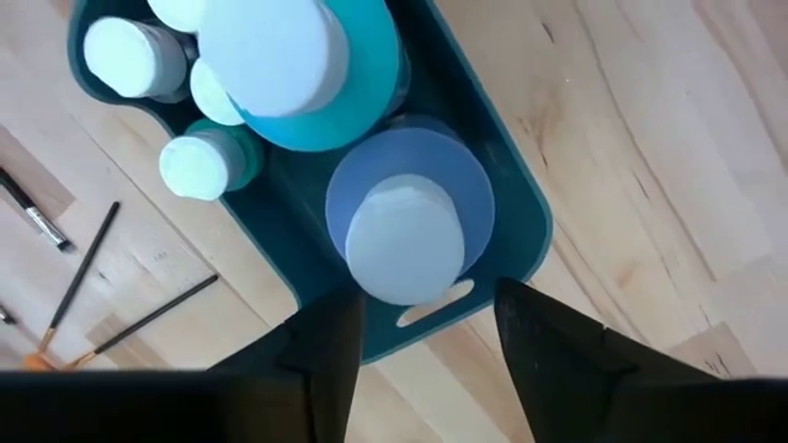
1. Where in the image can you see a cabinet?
not in view
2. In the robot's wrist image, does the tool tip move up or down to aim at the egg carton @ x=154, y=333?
no egg carton visible
3. The gripper should point straight at the blue bottle @ x=406, y=234. How far must it move in each in-plane direction? In cm, please. Digits only. Use signs: + is right and down.
-0.8, -2.2
